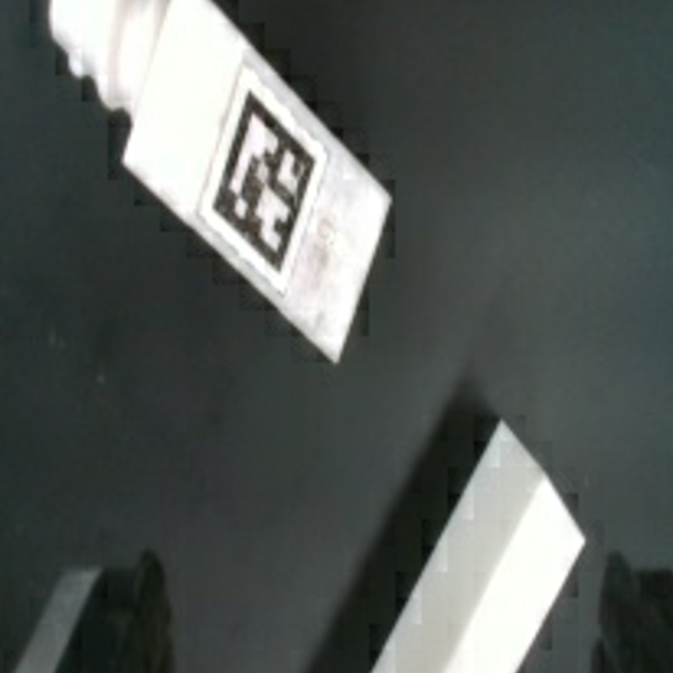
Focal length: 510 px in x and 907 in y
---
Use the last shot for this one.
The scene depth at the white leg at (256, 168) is 13 centimeters.
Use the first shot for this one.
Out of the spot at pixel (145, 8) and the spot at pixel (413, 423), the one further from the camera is the spot at pixel (413, 423).
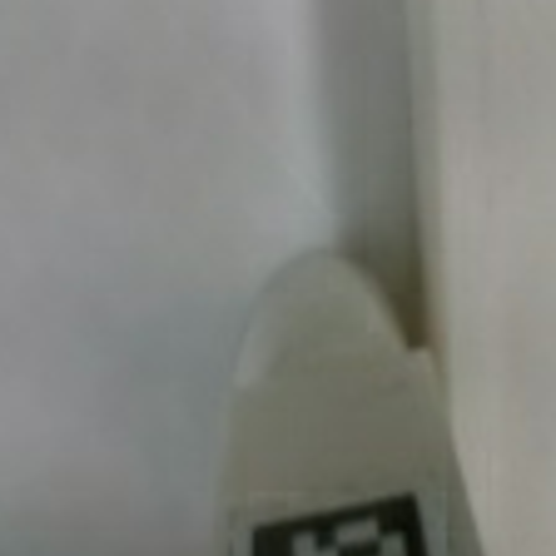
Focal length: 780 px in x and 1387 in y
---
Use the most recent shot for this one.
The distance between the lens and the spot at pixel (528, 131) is 11 centimeters.
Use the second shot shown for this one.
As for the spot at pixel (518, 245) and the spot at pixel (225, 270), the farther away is the spot at pixel (225, 270).
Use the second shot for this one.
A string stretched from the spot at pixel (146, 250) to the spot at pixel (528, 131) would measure 7 centimeters.
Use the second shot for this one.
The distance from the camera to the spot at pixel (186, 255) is 14 centimeters.
